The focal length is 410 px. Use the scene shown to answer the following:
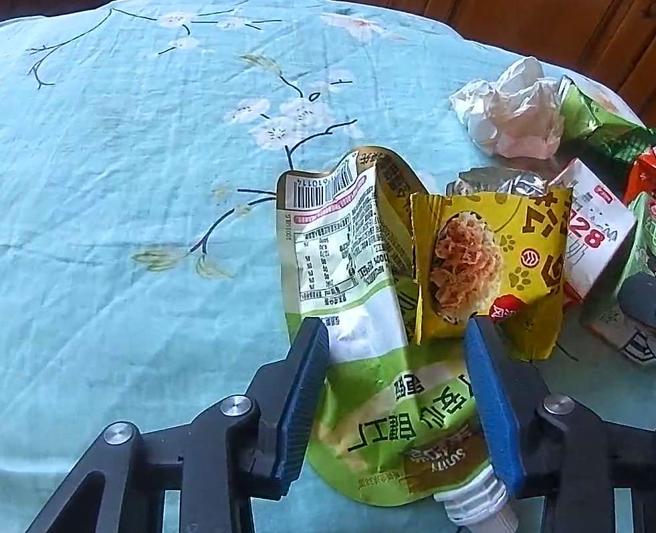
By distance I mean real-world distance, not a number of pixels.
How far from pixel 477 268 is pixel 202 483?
0.106m

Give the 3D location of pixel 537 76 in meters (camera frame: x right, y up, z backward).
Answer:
(0.122, 0.112, -0.211)

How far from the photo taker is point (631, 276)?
0.154 metres

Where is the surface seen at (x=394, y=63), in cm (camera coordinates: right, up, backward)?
(4.5, 14.7, -28.2)

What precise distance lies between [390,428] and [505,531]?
2.27 inches

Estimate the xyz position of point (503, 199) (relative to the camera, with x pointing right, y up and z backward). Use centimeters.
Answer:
(5.8, 2.2, -13.2)

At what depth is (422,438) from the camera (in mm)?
122

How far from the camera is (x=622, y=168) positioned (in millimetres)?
217

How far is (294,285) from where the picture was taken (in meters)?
0.155

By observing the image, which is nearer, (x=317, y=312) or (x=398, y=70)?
(x=317, y=312)

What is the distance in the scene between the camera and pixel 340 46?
0.932 ft

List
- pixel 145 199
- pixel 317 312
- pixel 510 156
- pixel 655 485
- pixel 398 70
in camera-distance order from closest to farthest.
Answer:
pixel 655 485
pixel 317 312
pixel 145 199
pixel 510 156
pixel 398 70

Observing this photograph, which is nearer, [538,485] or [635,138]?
[538,485]

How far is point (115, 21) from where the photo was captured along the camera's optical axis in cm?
26.2

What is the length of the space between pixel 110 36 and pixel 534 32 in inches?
31.83

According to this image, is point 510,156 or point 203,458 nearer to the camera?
point 203,458

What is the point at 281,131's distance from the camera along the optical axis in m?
0.223

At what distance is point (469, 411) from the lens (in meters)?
0.124

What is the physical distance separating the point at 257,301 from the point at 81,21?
0.284 metres

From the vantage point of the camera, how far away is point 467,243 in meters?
0.137

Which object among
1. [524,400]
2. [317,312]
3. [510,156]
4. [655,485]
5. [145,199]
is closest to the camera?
[655,485]

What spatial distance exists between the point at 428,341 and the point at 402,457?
40 mm

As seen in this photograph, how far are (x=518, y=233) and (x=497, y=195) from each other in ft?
0.049
